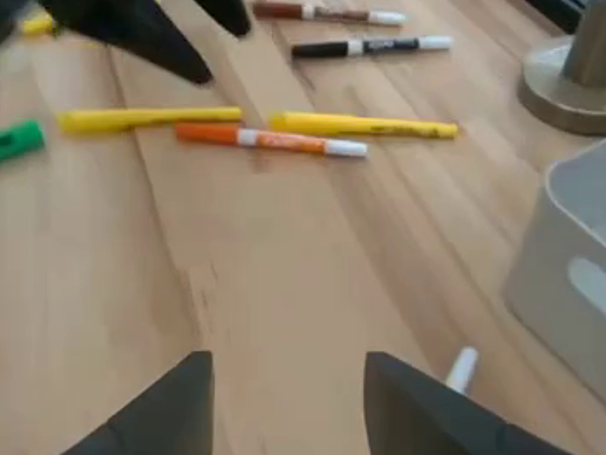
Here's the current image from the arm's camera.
Query: From the wrist cam's point of view, where is the orange marker seen at column 208, row 132 relative to the gripper's aim, horizontally and vertically?
Result: Translate 35 mm left and 14 mm up.
Query: State the distance between the gripper fingertips and the yellow marker seen at column 290, row 121.
Result: About 323 mm.
Query: Does the TCP fall short of the orange marker seen at column 208, row 132 after 700 mm along its heading? Answer yes or no.
Result: No.
